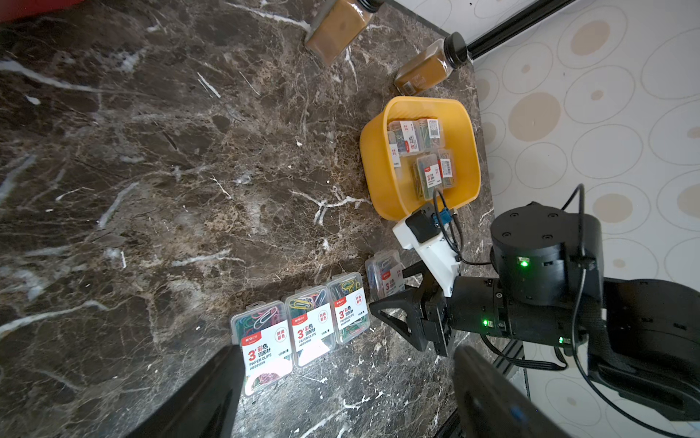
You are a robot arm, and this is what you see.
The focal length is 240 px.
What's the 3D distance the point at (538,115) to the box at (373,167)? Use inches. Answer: about 21.0 in
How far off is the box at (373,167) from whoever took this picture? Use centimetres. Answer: about 33.3 cm
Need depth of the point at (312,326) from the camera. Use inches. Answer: about 10.4 in
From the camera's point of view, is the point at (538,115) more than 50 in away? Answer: no
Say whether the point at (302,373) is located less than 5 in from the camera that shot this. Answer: no
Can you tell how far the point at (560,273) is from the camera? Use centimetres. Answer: about 18.7 cm
